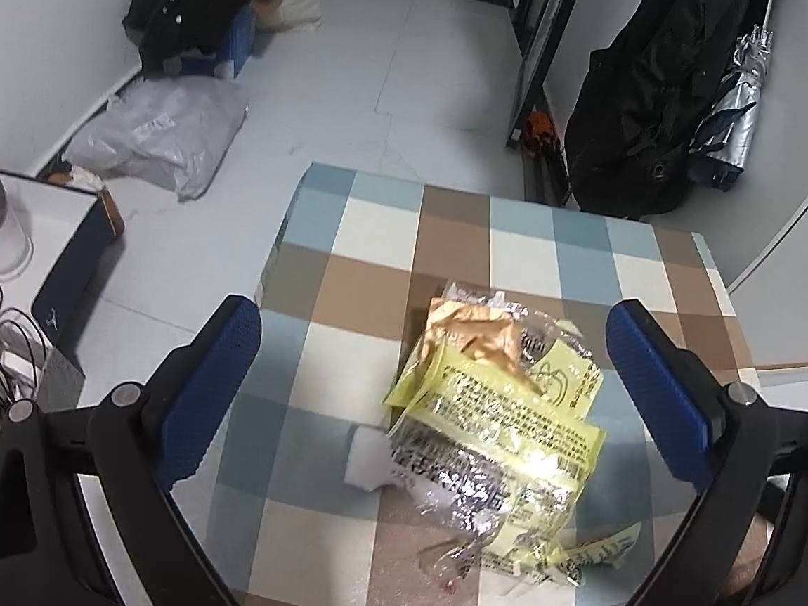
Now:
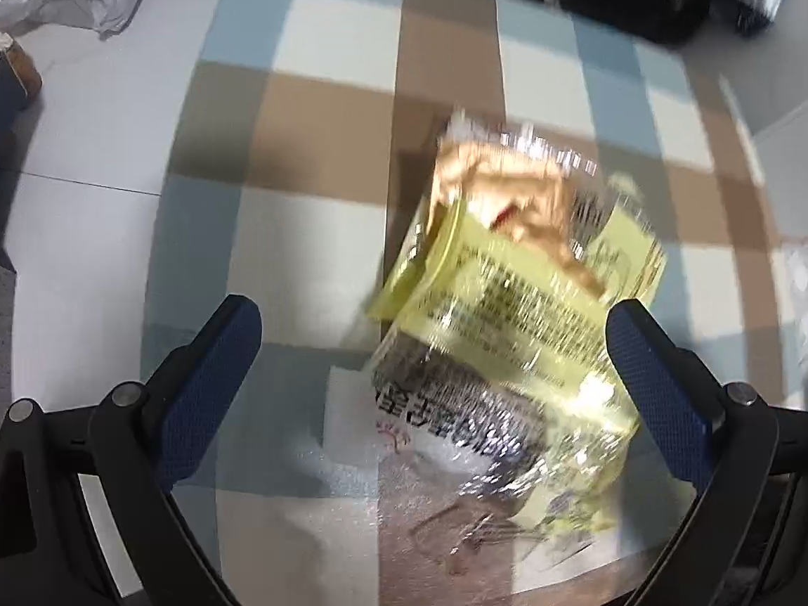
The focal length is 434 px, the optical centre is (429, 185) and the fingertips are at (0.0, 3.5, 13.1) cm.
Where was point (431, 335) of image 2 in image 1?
[426, 418]
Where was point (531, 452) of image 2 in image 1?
[497, 497]
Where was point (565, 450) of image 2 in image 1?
[522, 497]
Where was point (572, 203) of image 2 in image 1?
[521, 338]
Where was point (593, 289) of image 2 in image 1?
[536, 392]
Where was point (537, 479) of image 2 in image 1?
[504, 516]
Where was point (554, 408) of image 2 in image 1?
[512, 469]
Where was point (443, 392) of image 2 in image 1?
[434, 453]
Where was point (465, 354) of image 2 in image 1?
[447, 430]
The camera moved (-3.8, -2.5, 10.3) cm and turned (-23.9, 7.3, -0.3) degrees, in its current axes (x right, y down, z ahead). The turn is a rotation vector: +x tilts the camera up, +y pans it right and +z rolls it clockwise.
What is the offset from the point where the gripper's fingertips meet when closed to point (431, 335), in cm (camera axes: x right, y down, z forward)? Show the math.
Same point in image 1: (426, 418)
Lens distortion: too large to triangulate
Estimated depth ≈ 13.4 cm
Right of the camera ≈ 0.1 cm
Down from the camera ≈ 4.8 cm
From the fingertips = (right, down, depth) - fingertips = (0.1, 4.8, 13.4) - (0.0, 3.5, 13.1) = (0.1, 1.3, 0.3) cm
Between the fingers? maybe
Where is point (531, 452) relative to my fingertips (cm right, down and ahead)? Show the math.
Same point in image 1: (497, 497)
Lens distortion: too large to triangulate
Estimated depth ≈ 13.5 cm
Right of the camera ≈ 3.7 cm
Down from the camera ≈ 9.8 cm
From the fingertips = (right, down, depth) - fingertips = (3.7, 9.8, 13.5) - (0.0, 3.5, 13.1) = (3.7, 6.3, 0.4) cm
Between the fingers? no
